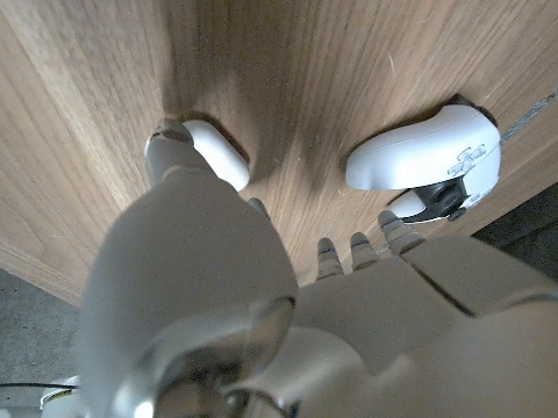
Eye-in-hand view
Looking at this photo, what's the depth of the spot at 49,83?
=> 0.127 metres.
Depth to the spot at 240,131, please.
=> 0.171 metres.
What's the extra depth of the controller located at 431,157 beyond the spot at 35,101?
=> 0.037 metres.
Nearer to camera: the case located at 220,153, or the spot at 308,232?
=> The case located at 220,153.
